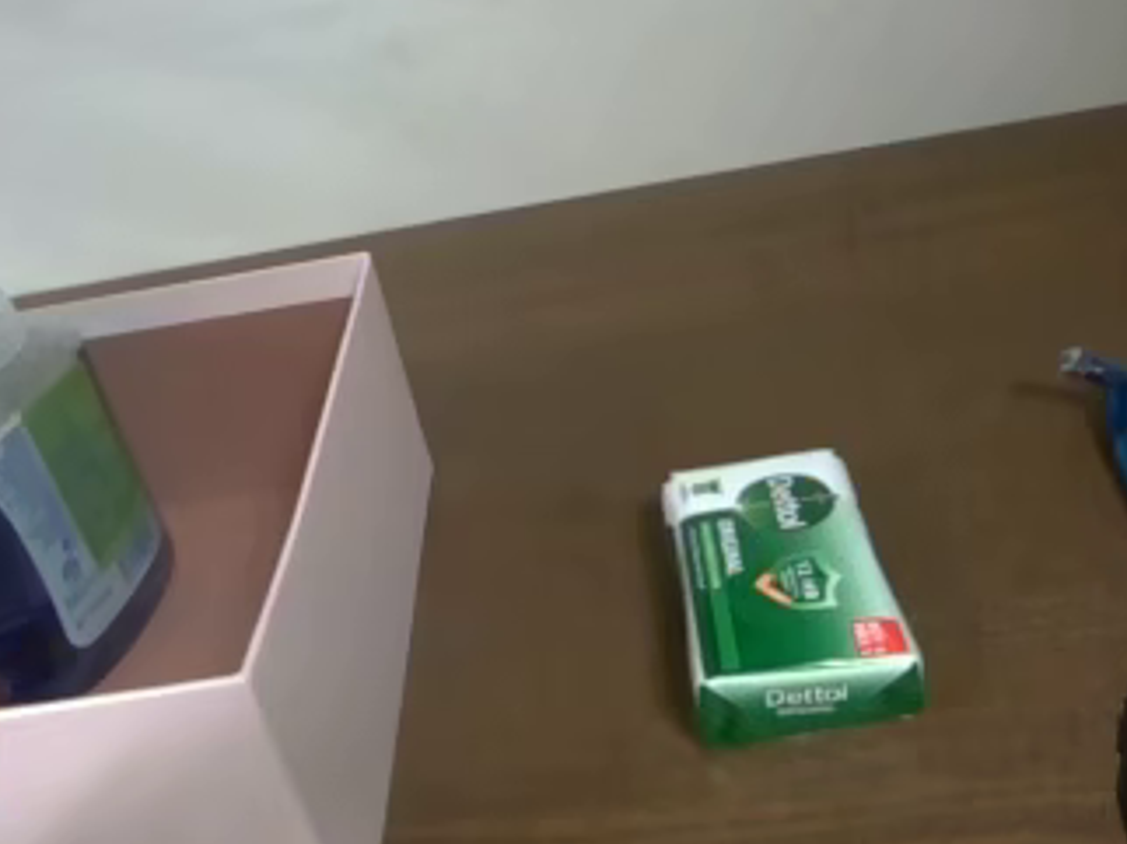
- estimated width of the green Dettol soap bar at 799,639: 2.1 inches
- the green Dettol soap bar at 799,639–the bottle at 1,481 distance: 8.8 inches
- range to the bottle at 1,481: 12.7 inches
